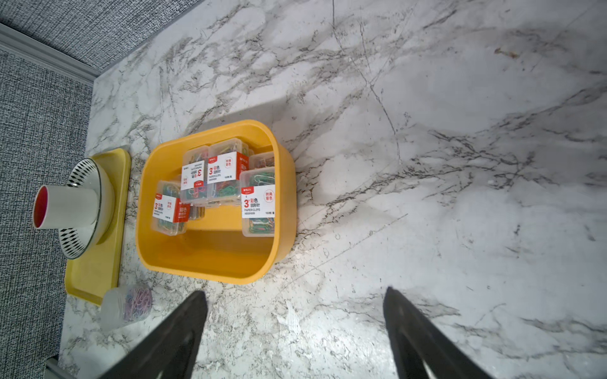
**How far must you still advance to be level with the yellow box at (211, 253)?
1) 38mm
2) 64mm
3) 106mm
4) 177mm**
4

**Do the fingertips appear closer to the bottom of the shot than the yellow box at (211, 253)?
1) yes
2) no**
1

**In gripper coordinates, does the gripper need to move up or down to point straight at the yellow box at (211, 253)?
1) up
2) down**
2

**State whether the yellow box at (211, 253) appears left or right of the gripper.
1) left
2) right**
1

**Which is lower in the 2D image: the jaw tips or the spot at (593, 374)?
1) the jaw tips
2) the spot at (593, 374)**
2

